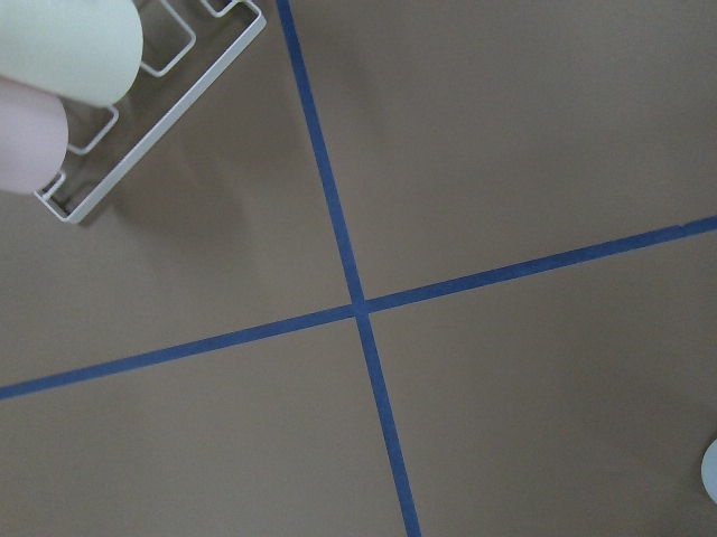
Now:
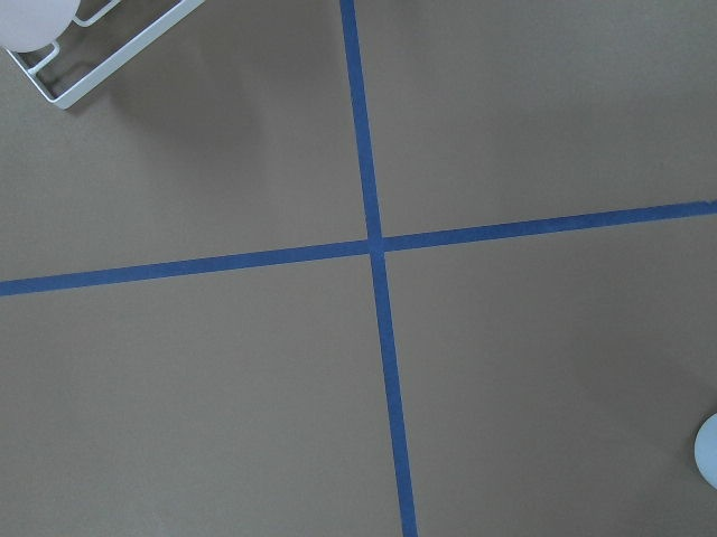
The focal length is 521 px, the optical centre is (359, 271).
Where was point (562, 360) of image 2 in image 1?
[553, 398]
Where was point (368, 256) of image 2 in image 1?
[353, 319]
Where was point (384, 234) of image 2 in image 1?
[366, 297]
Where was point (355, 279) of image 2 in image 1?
[345, 342]
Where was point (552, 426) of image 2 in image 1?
[552, 464]
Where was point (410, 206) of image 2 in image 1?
[387, 268]
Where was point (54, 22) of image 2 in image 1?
[48, 166]
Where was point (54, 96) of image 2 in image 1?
[67, 214]
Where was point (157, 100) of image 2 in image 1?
[152, 204]
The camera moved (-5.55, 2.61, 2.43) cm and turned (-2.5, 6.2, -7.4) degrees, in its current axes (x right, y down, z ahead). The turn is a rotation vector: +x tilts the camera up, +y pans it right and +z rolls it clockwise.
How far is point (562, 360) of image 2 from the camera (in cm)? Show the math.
Same point in image 1: (553, 398)
Lens distortion: small
Corrected for the turn = (553, 398) rotated by (2.5, -6.2, 7.4) degrees = (474, 390)
Parallax in x = 474 - 562 = -88 px
Pixels from centre = 474 - 359 = 115 px
Depth = (focal length * move right - pixels from centre * move ahead) / parallax = (521 * (-5.55) - 115 * 2.43) / (-88) = (-2891.55 - 279.45) / (-88) = -3171 / (-88) = 36.0 cm
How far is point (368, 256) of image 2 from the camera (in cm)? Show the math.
Same point in image 1: (353, 319)
Lens distortion: small
Corrected for the turn = (353, 319) rotated by (2.5, -6.2, 7.4) degrees = (292, 292)
Parallax in x = 292 - 368 = -76 px
Pixels from centre = 292 - 359 = -67 px
Depth = (focal length * move right - pixels from centre * move ahead) / parallax = (521 * (-5.55) - (-67) * 2.43) / (-76) = (-2891.55 - (-162.81)) / (-76) = -2728.74 / (-76) = 35.9 cm
